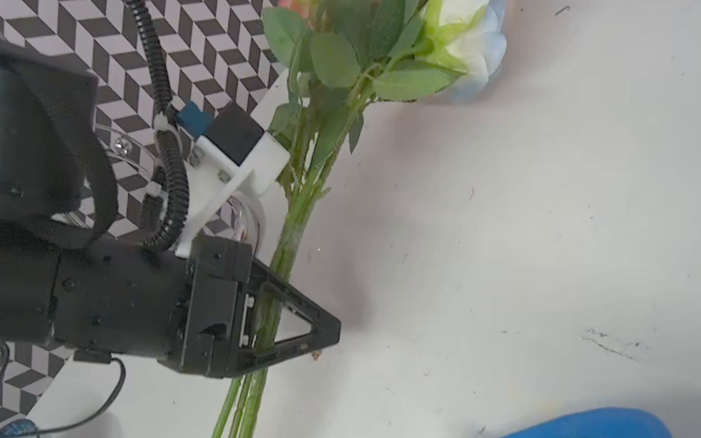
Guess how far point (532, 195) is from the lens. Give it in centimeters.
33.5
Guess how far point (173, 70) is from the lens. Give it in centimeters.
63.0
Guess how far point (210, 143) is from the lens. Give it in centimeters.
27.6
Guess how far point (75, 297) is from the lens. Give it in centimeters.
21.6
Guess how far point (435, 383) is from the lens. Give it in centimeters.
28.6
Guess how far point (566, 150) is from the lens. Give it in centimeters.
34.7
